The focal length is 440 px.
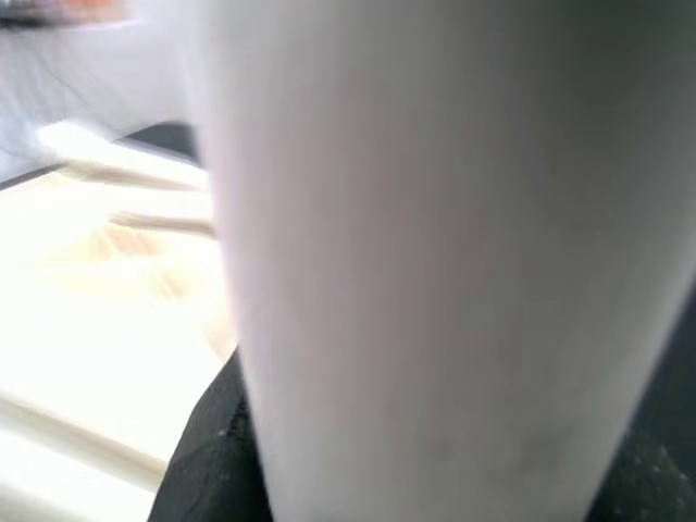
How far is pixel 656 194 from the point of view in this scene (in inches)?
1.77

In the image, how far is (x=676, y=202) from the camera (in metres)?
0.046

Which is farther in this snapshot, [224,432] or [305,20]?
[224,432]

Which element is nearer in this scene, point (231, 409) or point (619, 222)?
point (619, 222)

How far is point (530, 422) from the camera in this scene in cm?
6.0

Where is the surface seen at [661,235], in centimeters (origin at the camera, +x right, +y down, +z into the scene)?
(3.2, -0.2, 4.5)

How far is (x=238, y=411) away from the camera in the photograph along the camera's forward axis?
7.0cm

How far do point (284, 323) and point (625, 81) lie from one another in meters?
0.049

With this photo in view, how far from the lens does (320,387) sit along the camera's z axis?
6.2cm

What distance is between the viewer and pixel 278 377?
2.58 inches

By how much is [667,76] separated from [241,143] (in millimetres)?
45

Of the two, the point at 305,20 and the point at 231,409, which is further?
the point at 231,409

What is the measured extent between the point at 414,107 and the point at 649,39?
2.3 centimetres

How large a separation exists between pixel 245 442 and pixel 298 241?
1.29 inches

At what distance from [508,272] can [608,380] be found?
0.89 inches

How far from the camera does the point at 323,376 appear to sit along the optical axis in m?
0.061

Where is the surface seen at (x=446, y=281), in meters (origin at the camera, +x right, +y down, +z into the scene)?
(0.012, 0.003, 0.052)

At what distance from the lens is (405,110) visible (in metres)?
0.048

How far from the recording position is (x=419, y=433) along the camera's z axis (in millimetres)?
61

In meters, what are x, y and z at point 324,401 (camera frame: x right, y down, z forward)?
(-0.003, 0.020, 0.063)
